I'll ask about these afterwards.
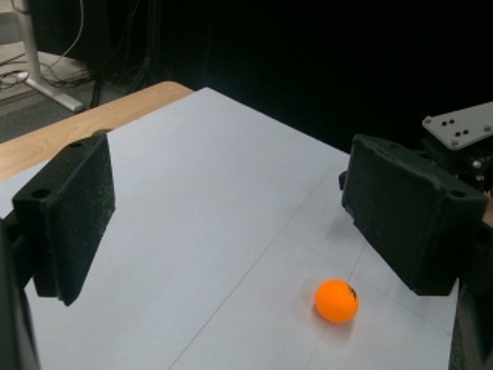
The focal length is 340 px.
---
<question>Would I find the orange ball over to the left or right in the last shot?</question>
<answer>Right.</answer>
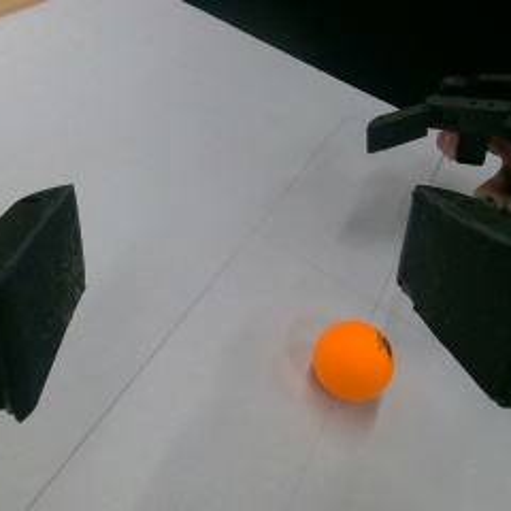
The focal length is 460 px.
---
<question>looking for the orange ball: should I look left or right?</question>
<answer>Right.</answer>
